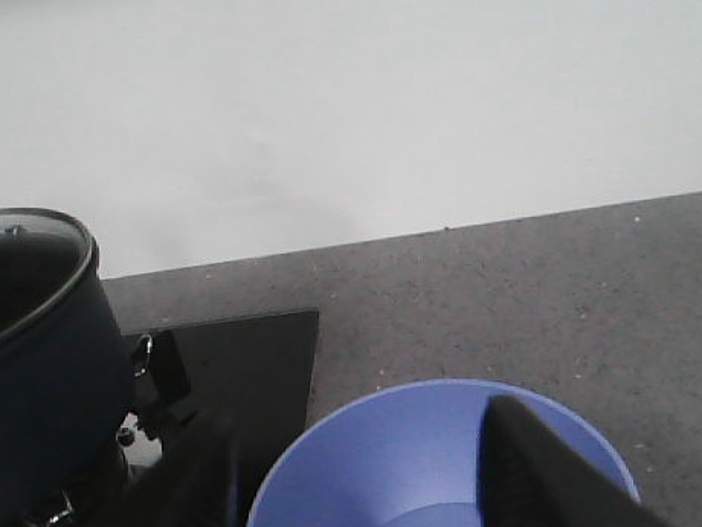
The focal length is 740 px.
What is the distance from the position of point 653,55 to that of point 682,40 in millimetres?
23

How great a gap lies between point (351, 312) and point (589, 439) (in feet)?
0.873

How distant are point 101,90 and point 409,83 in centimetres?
24.0

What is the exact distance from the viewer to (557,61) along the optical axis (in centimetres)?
57.5

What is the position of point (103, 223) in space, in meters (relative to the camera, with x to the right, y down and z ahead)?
(-0.212, -0.034, 0.643)

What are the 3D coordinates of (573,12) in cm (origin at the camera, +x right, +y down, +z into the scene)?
(16.6, -18.7, 55.7)

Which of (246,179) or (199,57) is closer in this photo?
(199,57)

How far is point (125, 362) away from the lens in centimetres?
38.5

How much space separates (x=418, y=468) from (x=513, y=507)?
27.1 cm

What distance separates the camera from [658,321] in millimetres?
478

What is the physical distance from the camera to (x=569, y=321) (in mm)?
495

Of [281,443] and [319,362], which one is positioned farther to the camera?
[319,362]

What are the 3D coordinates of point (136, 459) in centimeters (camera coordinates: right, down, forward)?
(-12.2, 11.2, 43.2)

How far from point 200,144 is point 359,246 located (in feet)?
0.510

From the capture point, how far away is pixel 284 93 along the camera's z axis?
0.586m

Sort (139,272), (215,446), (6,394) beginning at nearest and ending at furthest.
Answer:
(215,446), (6,394), (139,272)

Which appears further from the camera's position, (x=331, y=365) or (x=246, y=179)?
(x=246, y=179)

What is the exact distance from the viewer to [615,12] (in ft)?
1.828

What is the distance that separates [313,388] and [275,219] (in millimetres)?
200

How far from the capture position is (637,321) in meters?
0.482

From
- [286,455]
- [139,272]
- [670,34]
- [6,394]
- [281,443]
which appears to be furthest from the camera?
[139,272]

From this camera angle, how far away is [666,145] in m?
0.609

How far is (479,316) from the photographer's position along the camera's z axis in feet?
1.699
